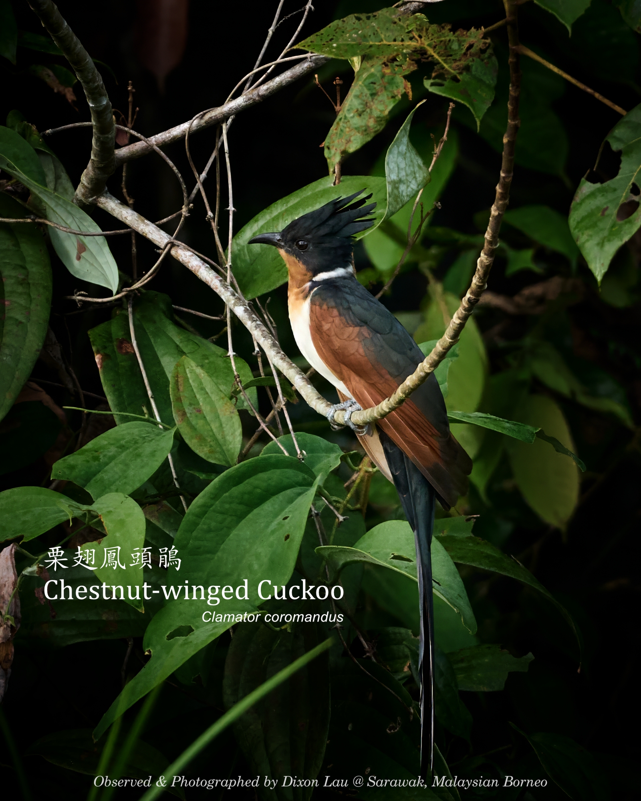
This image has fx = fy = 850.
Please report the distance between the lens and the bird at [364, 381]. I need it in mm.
622 mm
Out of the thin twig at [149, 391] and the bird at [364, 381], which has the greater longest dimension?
the bird
